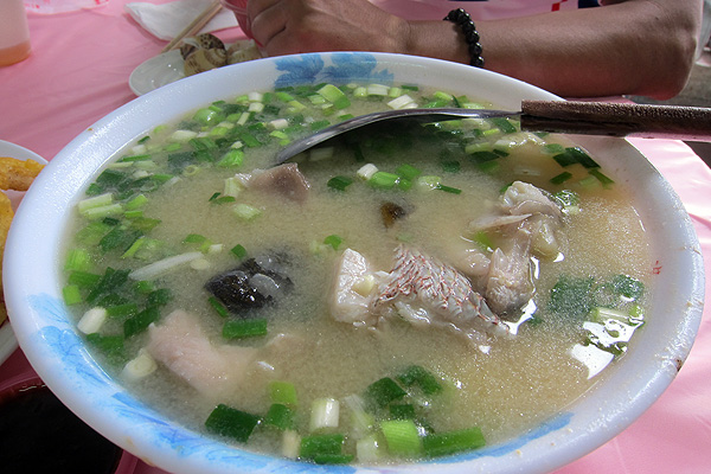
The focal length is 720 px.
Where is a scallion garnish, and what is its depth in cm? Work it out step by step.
Position in the image: (231, 423)
Endpoints: (207, 418), (255, 426)
Size in the image = √((255 − 207)² + (426 − 418)²) = 49 px
Physical size ≈ 1.7 cm
Distance from the camera = focal length × physical size ÷ size in the image = 720 × 1.7 ÷ 49 = 25.0 cm
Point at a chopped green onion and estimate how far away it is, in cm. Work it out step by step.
Position in the image: (164, 266)
Endpoints: (132, 277), (202, 252)
Size in the image = √((202 − 132)² + (277 − 252)²) = 74 px
Physical size ≈ 3.2 cm
Distance from the camera = focal length × physical size ÷ size in the image = 720 × 3.2 ÷ 74 = 31.1 cm
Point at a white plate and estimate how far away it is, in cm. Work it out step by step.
Position in the image: (157, 72)
Endpoints: (130, 87), (181, 58)
Size in the image = √((181 − 130)² + (87 − 58)²) = 59 px
Physical size ≈ 4.4 cm
Distance from the camera = focal length × physical size ÷ size in the image = 720 × 4.4 ÷ 59 = 53.7 cm
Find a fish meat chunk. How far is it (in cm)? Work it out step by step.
Position in the image: (436, 296)
Endpoints: (389, 274), (511, 333)
Size in the image = √((511 − 389)² + (333 − 274)²) = 136 px
Physical size ≈ 5.5 cm
Distance from the camera = focal length × physical size ÷ size in the image = 720 × 5.5 ÷ 136 = 29.1 cm
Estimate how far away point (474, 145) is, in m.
0.399
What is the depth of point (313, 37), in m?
0.510
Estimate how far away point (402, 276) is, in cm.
29.7
